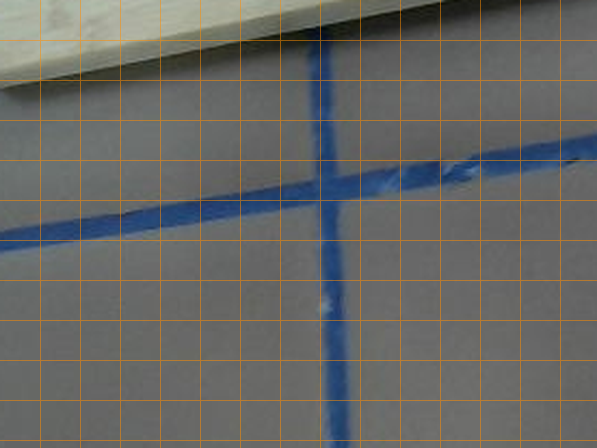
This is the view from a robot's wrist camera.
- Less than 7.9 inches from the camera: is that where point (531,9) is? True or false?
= False
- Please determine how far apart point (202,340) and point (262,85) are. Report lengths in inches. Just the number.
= 4.2
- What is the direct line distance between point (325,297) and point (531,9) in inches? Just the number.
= 5.3
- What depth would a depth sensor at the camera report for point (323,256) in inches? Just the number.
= 15.5
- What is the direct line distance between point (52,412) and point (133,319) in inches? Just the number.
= 2.1
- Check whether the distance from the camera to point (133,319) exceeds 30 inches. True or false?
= False
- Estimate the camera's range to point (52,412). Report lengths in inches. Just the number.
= 16.9
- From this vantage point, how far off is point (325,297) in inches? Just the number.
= 15.4
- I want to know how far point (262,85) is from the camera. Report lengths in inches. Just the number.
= 16.4
